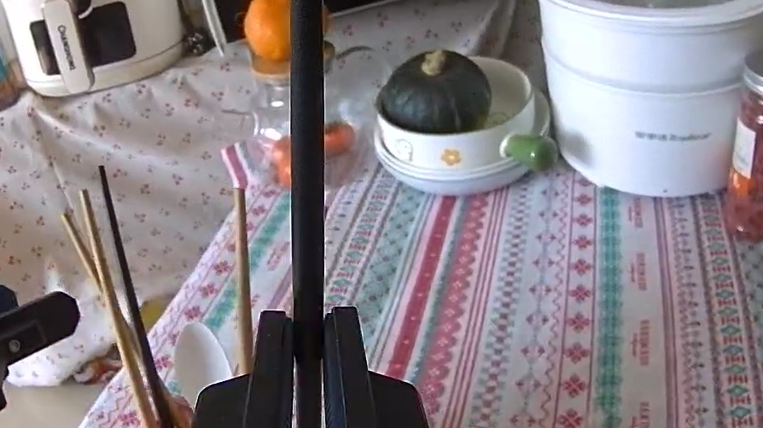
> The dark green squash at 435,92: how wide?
I'd say 10.3 centimetres.
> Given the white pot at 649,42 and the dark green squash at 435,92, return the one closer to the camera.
The white pot is nearer.
